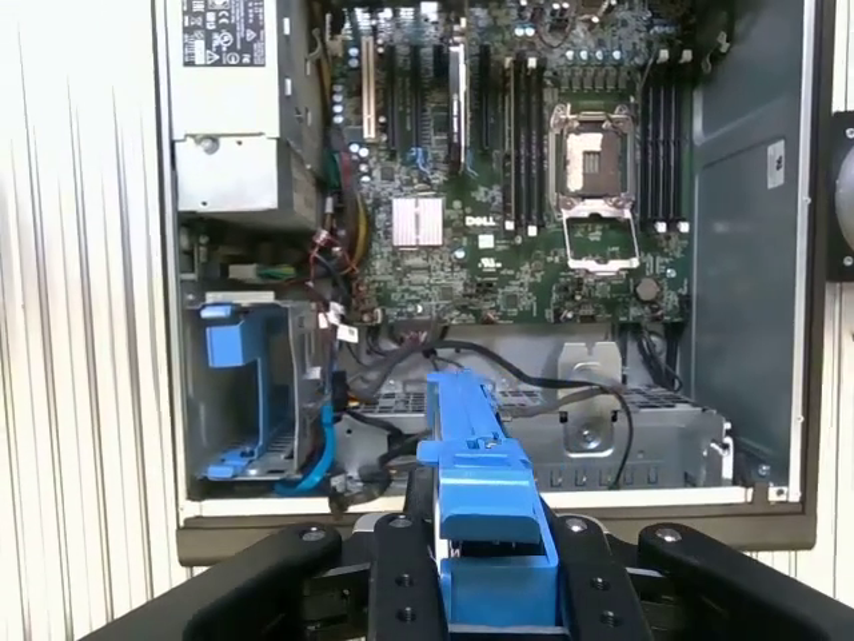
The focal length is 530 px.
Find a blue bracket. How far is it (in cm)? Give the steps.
Position in the image: (490, 504)
Edges: (439, 509), (538, 491)
Span in the image = sqrt((538 - 439)^2 + (509 - 491)^2) = 101 px
True span ≈ 2.1 cm
Distance from the camera = focal length * true span / span in the image = 530 * 2.1 / 101 = 11.0 cm
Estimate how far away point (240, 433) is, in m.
0.419
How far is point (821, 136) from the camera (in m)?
0.335
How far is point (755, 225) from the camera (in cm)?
39.1
